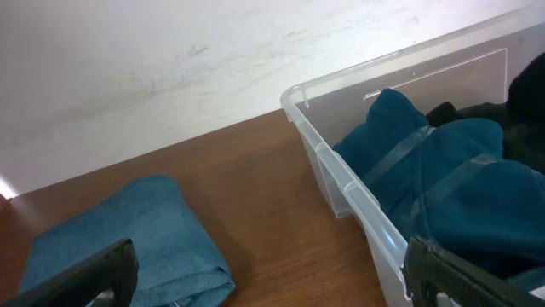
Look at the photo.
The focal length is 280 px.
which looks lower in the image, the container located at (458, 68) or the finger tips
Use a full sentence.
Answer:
In the image, the finger tips appear lower than the container located at (458, 68).
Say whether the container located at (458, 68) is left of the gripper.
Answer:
No
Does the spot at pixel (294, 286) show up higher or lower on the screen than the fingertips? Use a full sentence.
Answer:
In the image, the spot at pixel (294, 286) appears lower than the fingertips.
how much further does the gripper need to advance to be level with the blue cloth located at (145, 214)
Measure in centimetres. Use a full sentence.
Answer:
Moving straight along its axis, the tool tip reaches the level of the blue cloth located at (145, 214) after 19.5 cm.
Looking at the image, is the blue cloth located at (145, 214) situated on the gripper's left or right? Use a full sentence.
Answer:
The blue cloth located at (145, 214) is positioned to the gripper's left.
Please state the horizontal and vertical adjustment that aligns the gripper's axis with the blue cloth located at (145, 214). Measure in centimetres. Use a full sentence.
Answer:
To center the blue cloth located at (145, 214) on the tool axis, the gripper moves 15.5 cm left and 13.9 cm down.
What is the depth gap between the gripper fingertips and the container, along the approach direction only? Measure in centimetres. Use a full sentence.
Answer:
Projected onto the approach axis, the distance from the fingertips to the container comes to 27.3 cm.
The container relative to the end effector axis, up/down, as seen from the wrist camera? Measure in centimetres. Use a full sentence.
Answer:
In tool coordinates, the vertical delta from the gripper's pointing axis to the container is 1.9 cm up.
